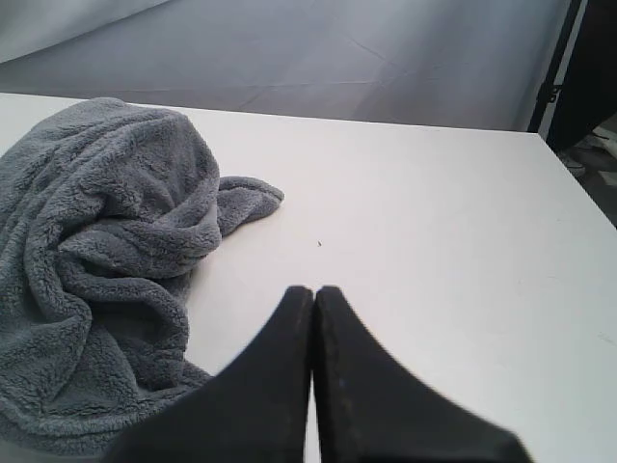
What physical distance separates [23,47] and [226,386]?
123.3 centimetres

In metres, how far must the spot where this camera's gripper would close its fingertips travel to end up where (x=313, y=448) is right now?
0.19

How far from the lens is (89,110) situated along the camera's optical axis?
35.3 centimetres

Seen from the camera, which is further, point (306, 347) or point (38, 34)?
point (38, 34)

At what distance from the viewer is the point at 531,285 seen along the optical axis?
410mm

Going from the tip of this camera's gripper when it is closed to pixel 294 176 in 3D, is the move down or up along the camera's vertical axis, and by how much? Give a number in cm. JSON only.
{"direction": "up", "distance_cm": 7.6}

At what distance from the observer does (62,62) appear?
3.529 feet

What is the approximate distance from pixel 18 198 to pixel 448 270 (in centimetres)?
33.2

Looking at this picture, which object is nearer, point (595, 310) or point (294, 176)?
point (595, 310)

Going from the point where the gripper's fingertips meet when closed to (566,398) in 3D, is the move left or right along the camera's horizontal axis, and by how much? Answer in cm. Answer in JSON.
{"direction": "right", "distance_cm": 17.0}

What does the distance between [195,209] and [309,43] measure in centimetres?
78.9

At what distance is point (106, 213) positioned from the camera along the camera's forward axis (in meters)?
0.29

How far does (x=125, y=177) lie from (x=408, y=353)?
0.739 ft

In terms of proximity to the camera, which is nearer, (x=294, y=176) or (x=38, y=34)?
(x=294, y=176)

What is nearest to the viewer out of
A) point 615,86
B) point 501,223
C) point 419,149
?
point 501,223

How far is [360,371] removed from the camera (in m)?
0.08

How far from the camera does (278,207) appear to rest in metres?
0.48

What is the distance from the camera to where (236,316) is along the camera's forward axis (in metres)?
0.36

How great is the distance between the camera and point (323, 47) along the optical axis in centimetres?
104.8

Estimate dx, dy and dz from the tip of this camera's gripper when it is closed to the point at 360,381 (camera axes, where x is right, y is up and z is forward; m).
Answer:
(0.006, 0.008, -0.047)

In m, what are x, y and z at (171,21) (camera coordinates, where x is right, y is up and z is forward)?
(-0.292, 0.409, 1.025)

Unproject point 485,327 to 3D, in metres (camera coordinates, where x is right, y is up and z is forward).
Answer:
(0.136, -0.088, 0.366)

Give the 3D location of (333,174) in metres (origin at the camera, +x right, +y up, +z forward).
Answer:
(0.029, 0.045, 0.547)

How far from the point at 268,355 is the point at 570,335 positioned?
0.36 metres

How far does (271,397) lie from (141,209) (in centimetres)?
26.7

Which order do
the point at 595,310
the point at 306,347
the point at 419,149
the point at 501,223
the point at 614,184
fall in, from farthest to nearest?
the point at 614,184, the point at 419,149, the point at 501,223, the point at 595,310, the point at 306,347

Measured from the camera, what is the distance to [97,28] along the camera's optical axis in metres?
1.03
